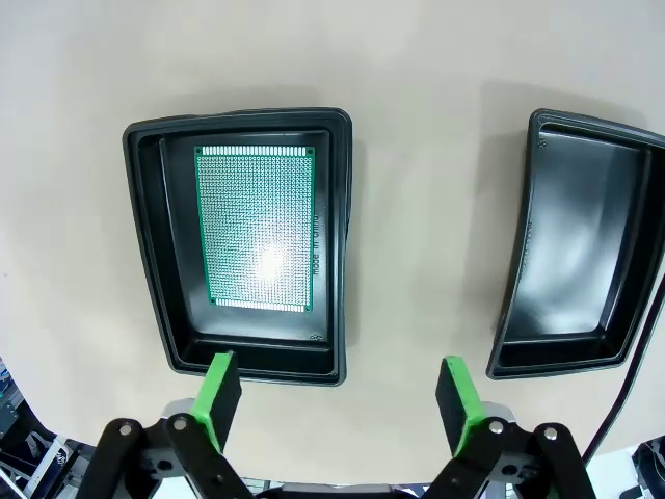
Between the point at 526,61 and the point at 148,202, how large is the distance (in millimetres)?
257

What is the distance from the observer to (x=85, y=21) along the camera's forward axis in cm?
18.7

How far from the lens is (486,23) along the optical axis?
7.06 inches

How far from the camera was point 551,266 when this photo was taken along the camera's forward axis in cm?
24.1

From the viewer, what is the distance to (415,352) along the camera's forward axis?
28.3 cm

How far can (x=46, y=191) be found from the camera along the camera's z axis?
24.6 centimetres

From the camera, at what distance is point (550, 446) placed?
7.8 centimetres

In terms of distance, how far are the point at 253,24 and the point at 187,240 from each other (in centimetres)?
15.4

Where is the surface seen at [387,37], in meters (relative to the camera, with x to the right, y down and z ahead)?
(0.033, -0.131, 0.191)

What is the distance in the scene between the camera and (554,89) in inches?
7.54

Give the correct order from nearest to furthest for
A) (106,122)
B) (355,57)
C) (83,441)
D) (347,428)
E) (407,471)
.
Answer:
(355,57)
(106,122)
(347,428)
(407,471)
(83,441)

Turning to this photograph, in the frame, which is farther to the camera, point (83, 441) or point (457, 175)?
point (83, 441)

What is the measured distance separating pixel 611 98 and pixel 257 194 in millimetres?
256

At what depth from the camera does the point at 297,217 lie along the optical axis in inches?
9.50

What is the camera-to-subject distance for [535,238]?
23.2cm

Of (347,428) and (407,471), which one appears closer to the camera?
(347,428)

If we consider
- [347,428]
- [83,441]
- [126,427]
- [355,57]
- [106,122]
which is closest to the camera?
[126,427]

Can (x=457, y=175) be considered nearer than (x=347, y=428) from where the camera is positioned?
Yes

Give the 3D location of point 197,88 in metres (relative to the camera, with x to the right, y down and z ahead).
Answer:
(-0.086, -0.110, 0.210)

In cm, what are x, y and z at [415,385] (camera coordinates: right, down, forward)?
(7.1, 10.6, 29.8)

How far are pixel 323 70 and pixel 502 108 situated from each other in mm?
113

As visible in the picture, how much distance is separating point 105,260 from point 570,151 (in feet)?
1.18

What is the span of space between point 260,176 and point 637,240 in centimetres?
28.8
